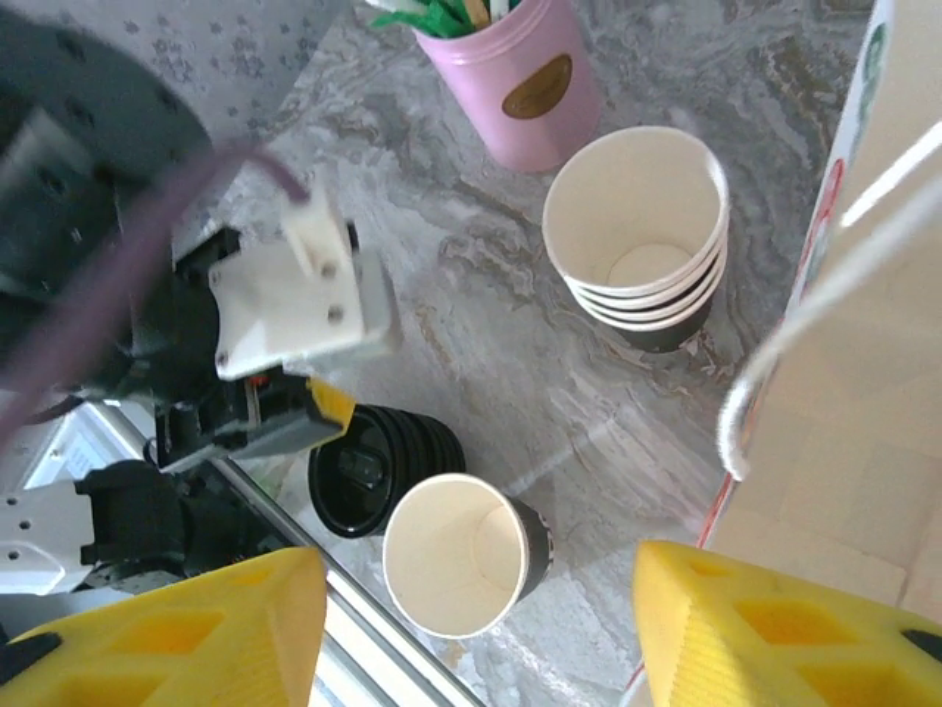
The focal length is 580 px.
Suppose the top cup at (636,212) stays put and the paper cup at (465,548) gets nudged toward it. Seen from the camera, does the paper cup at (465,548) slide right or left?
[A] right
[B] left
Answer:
A
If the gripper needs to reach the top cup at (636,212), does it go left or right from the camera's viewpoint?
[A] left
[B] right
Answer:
B
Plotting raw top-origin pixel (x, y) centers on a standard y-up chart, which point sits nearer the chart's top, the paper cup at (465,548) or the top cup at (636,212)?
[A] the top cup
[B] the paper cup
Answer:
B
